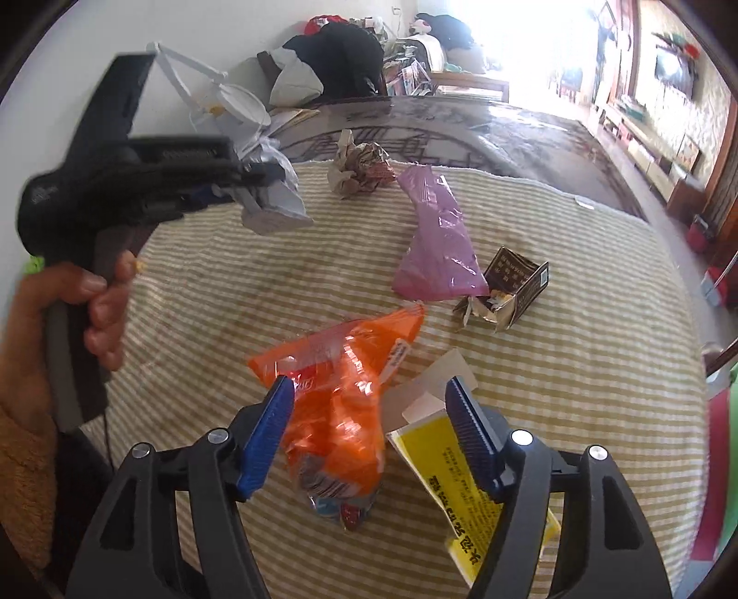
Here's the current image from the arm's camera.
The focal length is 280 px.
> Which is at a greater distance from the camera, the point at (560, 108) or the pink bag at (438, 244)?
The point at (560, 108).
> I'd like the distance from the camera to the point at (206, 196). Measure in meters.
Roughly 0.175 meters.
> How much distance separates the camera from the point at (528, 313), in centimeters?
Roughly 19.6 centimeters.
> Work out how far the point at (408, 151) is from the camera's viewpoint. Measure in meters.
Roughly 0.359 meters.
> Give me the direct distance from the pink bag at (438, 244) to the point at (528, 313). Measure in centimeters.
Roughly 8.9 centimeters.
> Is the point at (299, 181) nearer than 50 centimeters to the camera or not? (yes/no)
Yes.
